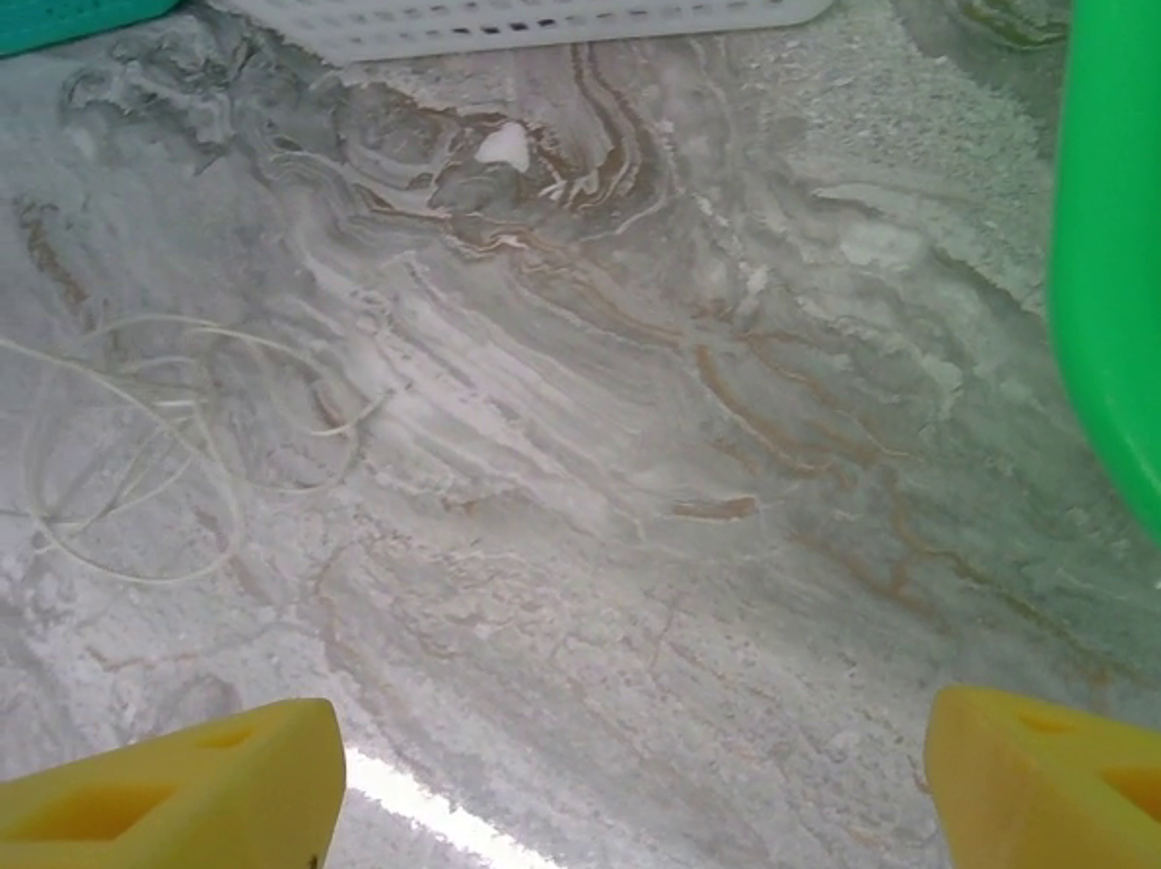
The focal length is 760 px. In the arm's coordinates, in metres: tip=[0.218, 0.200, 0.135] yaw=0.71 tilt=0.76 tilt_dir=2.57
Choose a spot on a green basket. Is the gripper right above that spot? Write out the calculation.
Green basket: pixel (1148, 265)
Spot straight below the gripper: (749, 692)
Error right in the picture: about 0.075 m
Error up in the picture: about 0.064 m
Picture right, in the arm's axes = (cos(yaw), sin(yaw)) = (cos(0.71), sin(0.71)) = (0.758, 0.652)
Picture up, in the arm's axes = (-sin(yaw), cos(yaw)) = (-0.652, 0.758)
Move = error right * picture right + error up * picture up = 0.075 * (0.758, 0.652) + 0.064 * (-0.652, 0.758) = (0.015, 0.097) m
Goal = tip + move = (0.218, 0.200) + (0.015, 0.097) = (0.233, 0.297) m
Distance to move = sqrt(0.015^2 + 0.097^2) = 0.098 m
Lined up (within 0.02 m)? 0.098 >= 0.02, so no
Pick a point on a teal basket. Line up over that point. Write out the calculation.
Teal basket: pixel (45, 8)
Spot straight below the gripper: (749, 692)
Error right in the picture: about -0.269 m
Error up in the picture: about 0.271 m
Picture right, in the arm's axes = (cos(yaw), sin(yaw)) = (cos(0.71), sin(0.71)) = (0.758, 0.652)
Picture up, in the arm's axes = (-sin(yaw), cos(yaw)) = (-0.652, 0.758)
Move = error right * picture right + error up * picture up = -0.269 * (0.758, 0.652) + 0.271 * (-0.652, 0.758) = (-0.381, 0.030) m
Goal = tip + move = (0.218, 0.200) + (-0.381, 0.030) = (-0.163, 0.230) m
Distance to move = sqrt((-0.381)^2 + 0.030^2) = 0.382 m
Lined up before the move (within 0.02 m)? 0.382 >= 0.02, so no
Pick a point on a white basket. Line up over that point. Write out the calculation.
White basket: pixel (352, 18)
Spot straight below the gripper: (749, 692)
Error right in the picture: about -0.112 m
Error up in the picture: about 0.214 m
Picture right, in the arm's axes = (cos(yaw), sin(yaw)) = (cos(0.71), sin(0.71)) = (0.758, 0.652)
Picture up, in the arm's axes = (-sin(yaw), cos(yaw)) = (-0.652, 0.758)
Move = error right * picture right + error up * picture up = -0.112 * (0.758, 0.652) + 0.214 * (-0.652, 0.758) = (-0.224, 0.089) m
Goal = tip + move = (0.218, 0.200) + (-0.224, 0.089) = (-0.006, 0.289) m
Distance to move = sqrt((-0.224)^2 + 0.089^2) = 0.241 m
Lined up before the move (within 0.02 m)? 0.241 >= 0.02, so no
